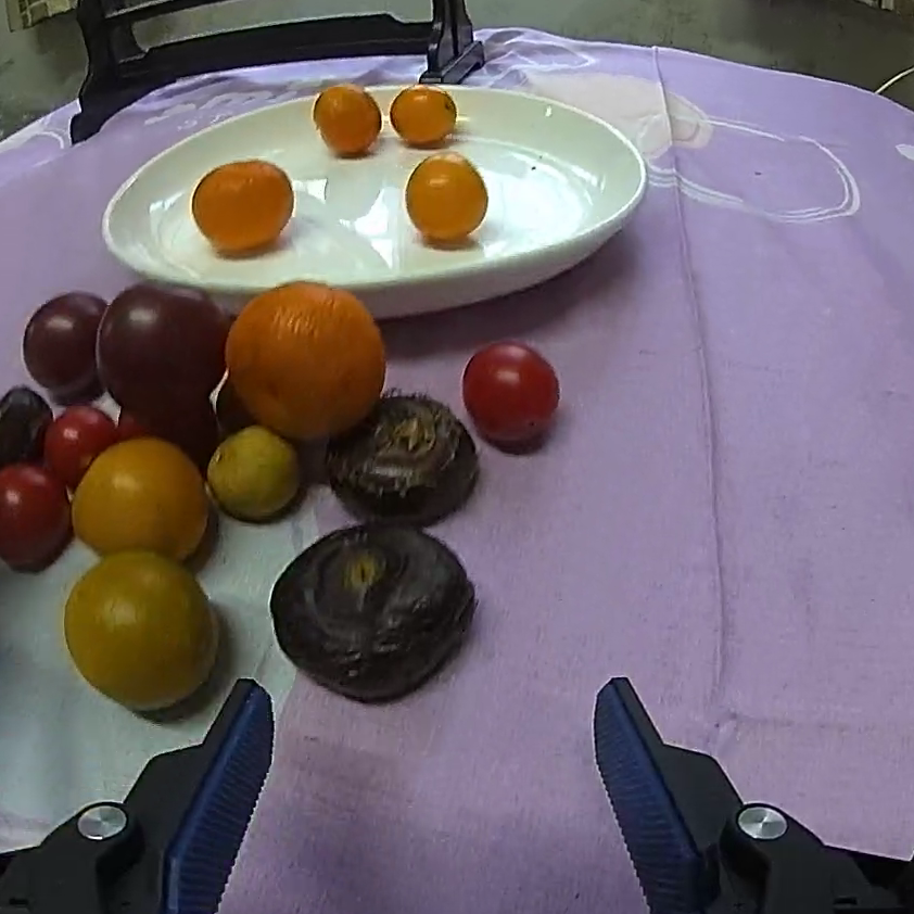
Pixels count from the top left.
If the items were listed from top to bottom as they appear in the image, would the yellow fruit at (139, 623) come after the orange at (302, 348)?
Yes.
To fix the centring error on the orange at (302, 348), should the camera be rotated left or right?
Left.
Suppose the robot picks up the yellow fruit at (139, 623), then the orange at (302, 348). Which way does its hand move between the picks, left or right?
Right.
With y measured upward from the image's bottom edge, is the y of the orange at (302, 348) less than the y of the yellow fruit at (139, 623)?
No.
